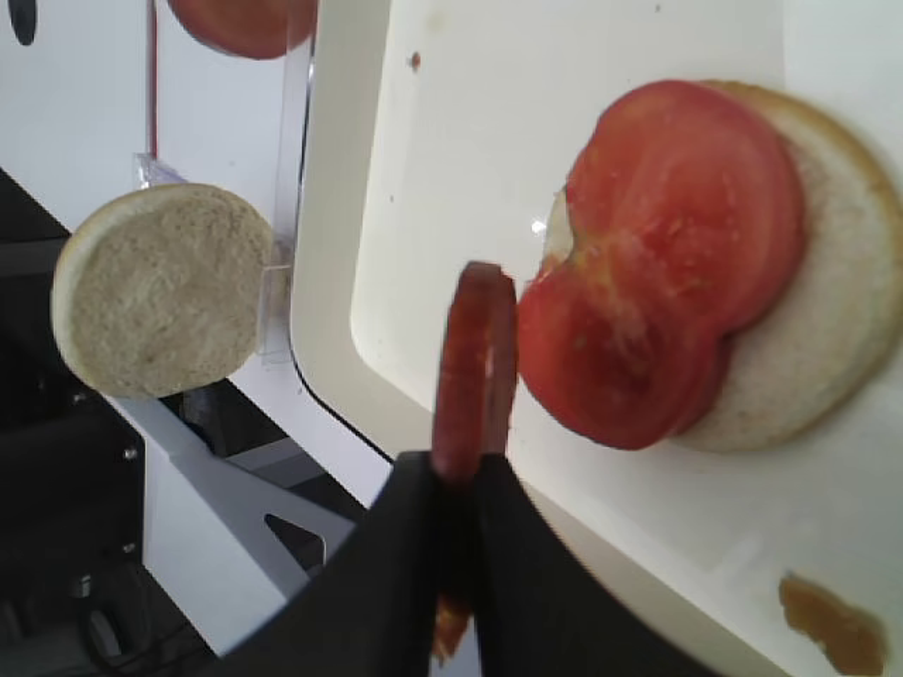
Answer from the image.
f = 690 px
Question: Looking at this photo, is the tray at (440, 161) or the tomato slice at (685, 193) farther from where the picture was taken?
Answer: the tray

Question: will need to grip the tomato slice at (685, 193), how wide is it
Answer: roughly 5.1 cm

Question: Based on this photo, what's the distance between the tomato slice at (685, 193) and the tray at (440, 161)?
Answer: roughly 10.1 cm

